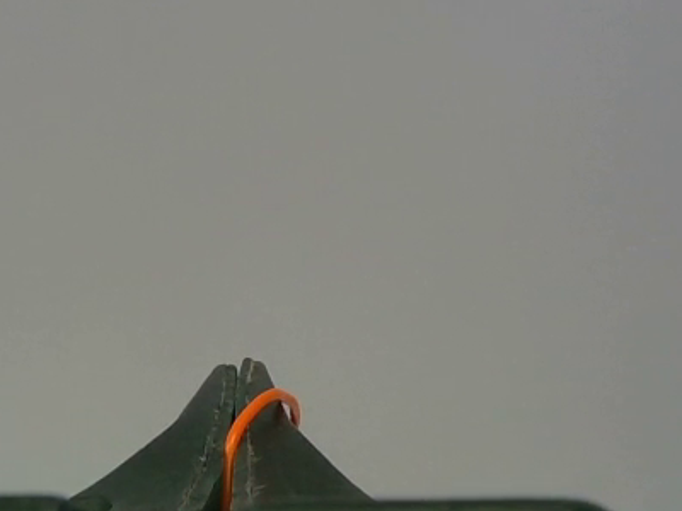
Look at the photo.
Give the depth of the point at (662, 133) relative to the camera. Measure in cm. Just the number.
36

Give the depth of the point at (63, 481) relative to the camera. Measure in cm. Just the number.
49

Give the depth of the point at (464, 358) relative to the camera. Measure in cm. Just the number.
43

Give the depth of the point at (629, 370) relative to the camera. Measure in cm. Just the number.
43

